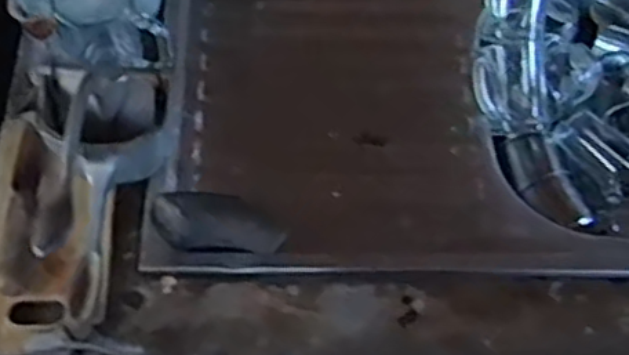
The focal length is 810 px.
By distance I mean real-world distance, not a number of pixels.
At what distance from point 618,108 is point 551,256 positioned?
236mm

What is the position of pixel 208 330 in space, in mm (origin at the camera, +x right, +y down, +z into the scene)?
(-91, 131, 701)

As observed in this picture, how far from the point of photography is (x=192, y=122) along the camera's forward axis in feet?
2.677

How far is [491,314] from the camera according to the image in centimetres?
73.2

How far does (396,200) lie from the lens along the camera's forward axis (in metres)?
0.771

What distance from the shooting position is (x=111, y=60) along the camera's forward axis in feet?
2.698

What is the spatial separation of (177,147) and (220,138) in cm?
4.3

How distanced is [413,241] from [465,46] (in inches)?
9.58

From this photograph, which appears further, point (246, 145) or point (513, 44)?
point (513, 44)

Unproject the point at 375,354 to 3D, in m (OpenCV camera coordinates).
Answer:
(0.053, 0.152, 0.710)

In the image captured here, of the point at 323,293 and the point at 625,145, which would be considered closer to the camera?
the point at 323,293

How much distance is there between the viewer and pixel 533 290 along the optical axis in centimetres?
74.8

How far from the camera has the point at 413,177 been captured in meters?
0.788

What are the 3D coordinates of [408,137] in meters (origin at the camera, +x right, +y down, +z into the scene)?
(0.094, -0.040, 0.815)

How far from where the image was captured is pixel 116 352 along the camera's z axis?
676mm

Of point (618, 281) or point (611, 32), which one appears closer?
point (618, 281)

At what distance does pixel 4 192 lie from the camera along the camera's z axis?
0.732 meters

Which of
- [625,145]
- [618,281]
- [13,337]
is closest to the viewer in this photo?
[13,337]

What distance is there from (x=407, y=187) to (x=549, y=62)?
24.4cm

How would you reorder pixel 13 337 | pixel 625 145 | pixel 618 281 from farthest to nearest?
1. pixel 625 145
2. pixel 618 281
3. pixel 13 337

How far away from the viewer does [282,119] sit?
82.1 cm

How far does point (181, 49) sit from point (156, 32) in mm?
111

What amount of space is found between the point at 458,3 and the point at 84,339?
0.540 m
